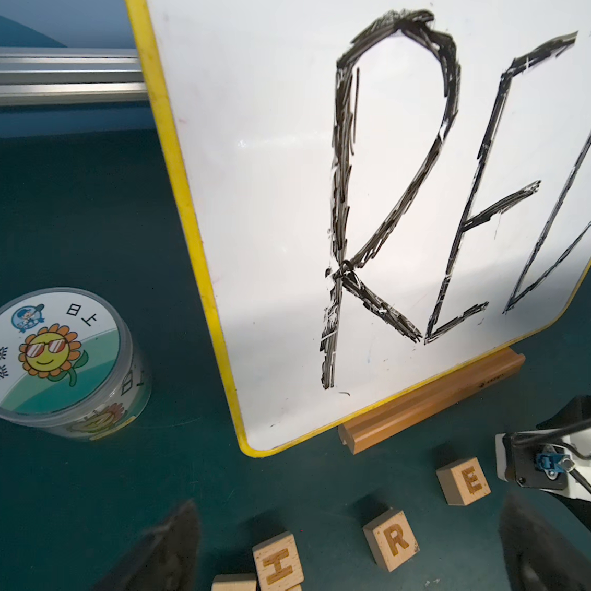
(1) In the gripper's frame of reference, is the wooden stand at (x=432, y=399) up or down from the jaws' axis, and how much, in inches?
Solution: Down: 4.4 in.
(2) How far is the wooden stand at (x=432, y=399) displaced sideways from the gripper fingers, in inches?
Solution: Right: 2.9 in.
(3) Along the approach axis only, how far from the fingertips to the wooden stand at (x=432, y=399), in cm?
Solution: 16.9 cm.
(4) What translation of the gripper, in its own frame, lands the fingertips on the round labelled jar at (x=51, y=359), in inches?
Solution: Left: 7.1 in, down: 1.4 in, forward: 4.5 in.
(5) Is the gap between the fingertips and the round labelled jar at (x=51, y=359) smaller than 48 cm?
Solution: Yes.
